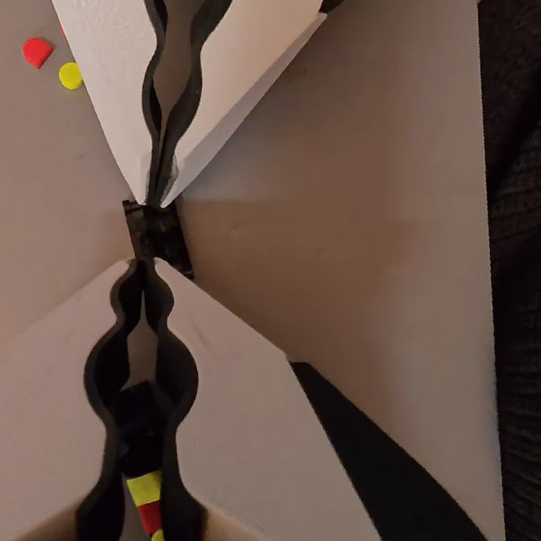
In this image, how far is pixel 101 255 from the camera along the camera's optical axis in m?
0.154

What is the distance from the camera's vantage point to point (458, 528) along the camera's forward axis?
0.238 feet

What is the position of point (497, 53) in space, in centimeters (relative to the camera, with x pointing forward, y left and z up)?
(20.7, -7.1, 7.2)

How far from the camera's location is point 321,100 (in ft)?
0.603

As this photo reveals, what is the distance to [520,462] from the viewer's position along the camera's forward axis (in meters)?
0.158

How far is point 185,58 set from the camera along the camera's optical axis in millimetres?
175

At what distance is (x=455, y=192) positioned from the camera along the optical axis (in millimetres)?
187

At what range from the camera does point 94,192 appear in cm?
15.8

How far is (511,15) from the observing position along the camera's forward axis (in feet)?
0.688

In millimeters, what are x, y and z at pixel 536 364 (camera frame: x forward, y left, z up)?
(157, -68, -27)

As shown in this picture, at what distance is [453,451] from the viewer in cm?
16.8
